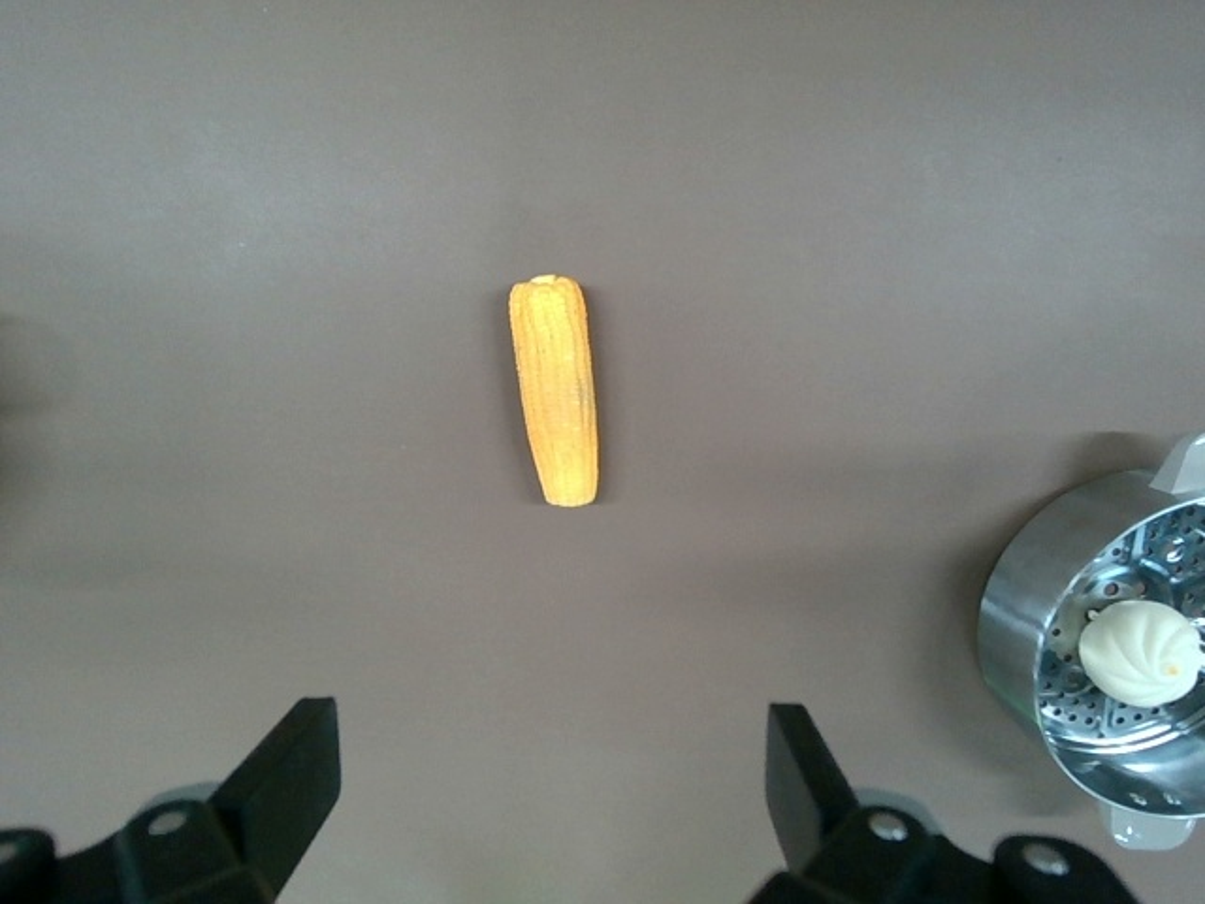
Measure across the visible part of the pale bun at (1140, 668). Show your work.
Real size ≈ 7.9 cm
Edges: (1140, 599), (1140, 707)
Size in pixels = 707 - 599 = 108 px
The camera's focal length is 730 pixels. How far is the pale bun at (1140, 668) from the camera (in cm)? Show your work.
Distance = focal length · real size / size in pixels = 730 · 7.9 / 108 = 53.4 cm
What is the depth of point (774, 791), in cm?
14.2
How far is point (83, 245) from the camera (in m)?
0.488
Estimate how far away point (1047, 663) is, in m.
0.564
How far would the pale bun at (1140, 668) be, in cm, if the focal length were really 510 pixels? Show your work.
Distance = focal length · real size / size in pixels = 510 · 7.9 / 108 = 37.3 cm
